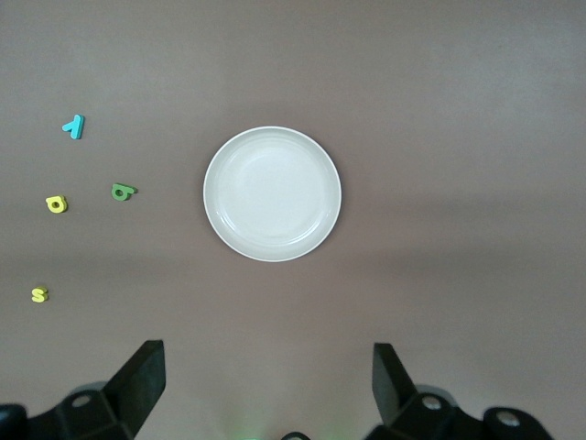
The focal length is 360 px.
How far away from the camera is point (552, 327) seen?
0.583m

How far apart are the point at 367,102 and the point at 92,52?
1.275 ft

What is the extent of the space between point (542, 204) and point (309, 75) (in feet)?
1.304

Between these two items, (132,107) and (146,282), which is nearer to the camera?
(132,107)

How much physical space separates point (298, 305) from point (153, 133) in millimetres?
347

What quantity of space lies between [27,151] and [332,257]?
1.593 feet

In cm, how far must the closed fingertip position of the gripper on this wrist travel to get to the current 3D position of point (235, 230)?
38.9

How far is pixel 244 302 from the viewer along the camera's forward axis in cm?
58.2

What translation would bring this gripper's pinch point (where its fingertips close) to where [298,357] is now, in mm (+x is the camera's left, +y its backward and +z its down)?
(-17, -443, 173)

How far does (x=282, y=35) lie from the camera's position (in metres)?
0.476

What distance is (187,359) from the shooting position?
0.614m

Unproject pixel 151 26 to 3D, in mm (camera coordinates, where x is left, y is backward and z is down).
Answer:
(195, -475, -264)

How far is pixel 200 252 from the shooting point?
561 mm

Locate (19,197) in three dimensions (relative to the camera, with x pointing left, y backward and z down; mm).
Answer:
(425, -541, -37)

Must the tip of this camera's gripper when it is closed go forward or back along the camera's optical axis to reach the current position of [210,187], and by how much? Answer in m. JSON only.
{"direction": "forward", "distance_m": 0.349}

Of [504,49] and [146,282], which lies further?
[146,282]

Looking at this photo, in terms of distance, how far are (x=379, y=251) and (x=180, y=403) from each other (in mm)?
450

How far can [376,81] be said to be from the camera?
1.606ft

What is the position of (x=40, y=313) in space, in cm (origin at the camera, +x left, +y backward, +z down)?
(43.1, -59.4, 15.5)

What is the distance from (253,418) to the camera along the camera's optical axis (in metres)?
0.644

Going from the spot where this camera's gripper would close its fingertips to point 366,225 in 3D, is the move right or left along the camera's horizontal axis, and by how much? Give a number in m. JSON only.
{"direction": "right", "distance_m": 0.120}

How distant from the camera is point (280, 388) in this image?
2.051 feet

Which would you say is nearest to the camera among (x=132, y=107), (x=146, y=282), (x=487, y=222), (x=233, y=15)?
(x=233, y=15)

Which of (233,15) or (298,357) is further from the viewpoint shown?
(298,357)

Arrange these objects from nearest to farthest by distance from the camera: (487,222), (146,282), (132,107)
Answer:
(132,107) → (487,222) → (146,282)

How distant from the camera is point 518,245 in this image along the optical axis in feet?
1.796

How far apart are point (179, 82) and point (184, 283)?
308 millimetres
